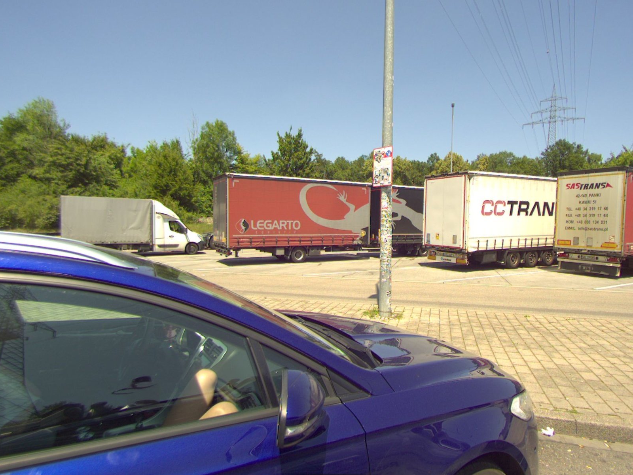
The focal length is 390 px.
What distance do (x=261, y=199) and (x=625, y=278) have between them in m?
14.7

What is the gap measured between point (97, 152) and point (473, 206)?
125 feet

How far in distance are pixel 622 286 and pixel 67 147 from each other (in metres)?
43.8

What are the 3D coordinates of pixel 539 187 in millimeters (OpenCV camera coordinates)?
(10465, -2265, 17766)

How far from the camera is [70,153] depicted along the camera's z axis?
3745 centimetres

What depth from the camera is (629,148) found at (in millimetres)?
39082

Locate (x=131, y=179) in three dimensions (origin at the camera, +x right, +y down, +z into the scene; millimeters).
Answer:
(-19585, -5955, 42495)

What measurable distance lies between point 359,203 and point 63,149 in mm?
30316

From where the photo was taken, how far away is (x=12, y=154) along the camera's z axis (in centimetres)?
4439

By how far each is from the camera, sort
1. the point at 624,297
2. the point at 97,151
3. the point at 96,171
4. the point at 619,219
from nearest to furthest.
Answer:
the point at 624,297
the point at 619,219
the point at 96,171
the point at 97,151

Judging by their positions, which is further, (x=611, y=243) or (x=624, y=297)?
(x=611, y=243)

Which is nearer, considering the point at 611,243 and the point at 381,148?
the point at 381,148

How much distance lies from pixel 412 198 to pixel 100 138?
38861 millimetres

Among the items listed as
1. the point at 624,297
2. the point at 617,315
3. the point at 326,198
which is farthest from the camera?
the point at 326,198

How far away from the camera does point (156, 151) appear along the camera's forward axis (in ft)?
127

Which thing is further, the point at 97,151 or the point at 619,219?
the point at 97,151

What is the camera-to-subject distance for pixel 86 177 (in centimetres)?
3798

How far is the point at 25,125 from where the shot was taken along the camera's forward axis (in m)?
39.9

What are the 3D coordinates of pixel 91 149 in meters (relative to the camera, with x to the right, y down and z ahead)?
(-20.75, -7.76, 37.08)

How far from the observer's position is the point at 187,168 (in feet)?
135

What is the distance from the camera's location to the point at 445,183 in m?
16.4

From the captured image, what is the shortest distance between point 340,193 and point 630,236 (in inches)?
488

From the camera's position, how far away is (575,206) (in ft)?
49.7
